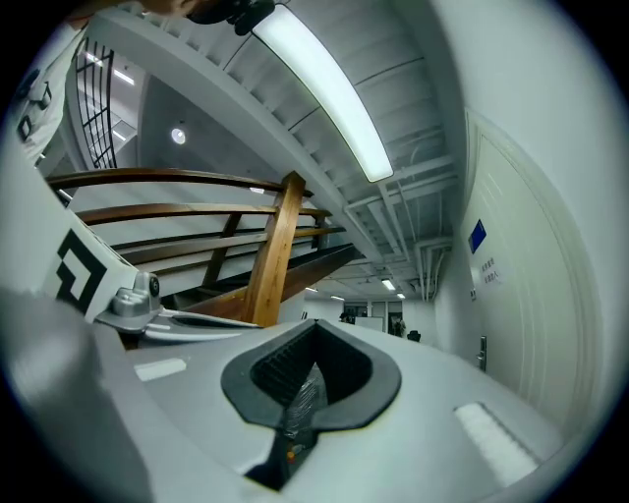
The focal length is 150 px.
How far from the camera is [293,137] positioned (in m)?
1.02

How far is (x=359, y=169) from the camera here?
4.110ft

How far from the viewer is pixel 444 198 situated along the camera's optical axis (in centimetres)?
126.4

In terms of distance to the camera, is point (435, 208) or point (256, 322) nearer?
point (256, 322)

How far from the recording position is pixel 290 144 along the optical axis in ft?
3.17

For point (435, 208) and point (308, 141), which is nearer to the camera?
point (308, 141)

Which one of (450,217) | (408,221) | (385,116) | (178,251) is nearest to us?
(178,251)

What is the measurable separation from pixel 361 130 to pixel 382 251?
6.820 ft

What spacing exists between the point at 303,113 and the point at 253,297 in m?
1.25

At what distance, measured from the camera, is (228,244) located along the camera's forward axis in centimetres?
64.1

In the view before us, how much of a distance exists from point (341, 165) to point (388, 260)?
1.85 metres

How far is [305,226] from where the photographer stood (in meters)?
3.24

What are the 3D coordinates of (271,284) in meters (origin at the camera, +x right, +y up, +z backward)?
(-0.234, -0.194, -0.734)

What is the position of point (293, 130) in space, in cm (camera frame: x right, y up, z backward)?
(-18.6, 91.1, -97.8)

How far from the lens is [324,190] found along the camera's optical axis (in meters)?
1.25

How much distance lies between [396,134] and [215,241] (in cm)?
136.5

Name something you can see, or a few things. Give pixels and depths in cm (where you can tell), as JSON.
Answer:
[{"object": "blue sign", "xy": [479, 236]}, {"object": "white wall", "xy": [607, 221]}, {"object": "wooden post", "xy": [273, 258], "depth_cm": 78.0}, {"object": "long ceiling light", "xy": [329, 92]}, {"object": "small door handle", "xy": [481, 353]}]

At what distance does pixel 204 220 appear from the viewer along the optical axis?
1700 mm
